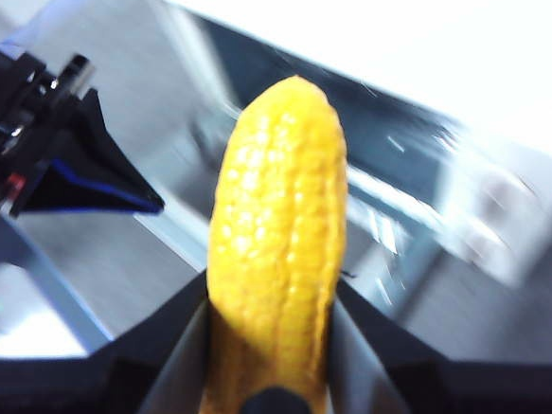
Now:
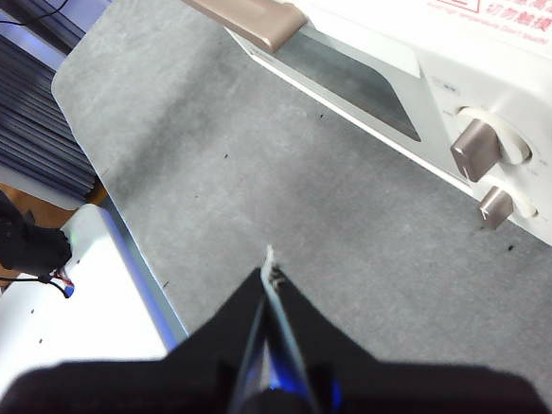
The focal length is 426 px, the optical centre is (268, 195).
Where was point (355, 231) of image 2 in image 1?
hidden
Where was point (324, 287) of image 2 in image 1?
hidden
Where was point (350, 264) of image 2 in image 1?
hidden
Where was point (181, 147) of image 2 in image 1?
hidden
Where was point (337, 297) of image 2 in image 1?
hidden
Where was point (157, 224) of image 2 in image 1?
[113, 283]
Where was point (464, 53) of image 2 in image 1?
[517, 136]
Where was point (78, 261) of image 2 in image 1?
out of view
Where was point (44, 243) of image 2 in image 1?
out of view
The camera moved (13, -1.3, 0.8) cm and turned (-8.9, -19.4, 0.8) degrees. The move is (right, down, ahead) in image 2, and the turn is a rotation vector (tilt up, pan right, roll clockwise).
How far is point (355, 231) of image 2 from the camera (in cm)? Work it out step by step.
Same point in image 1: hidden, so can't triangulate
Estimated depth: about 37.7 cm
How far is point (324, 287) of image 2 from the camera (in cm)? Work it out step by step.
Same point in image 1: hidden, so can't triangulate
Estimated depth: about 37.3 cm
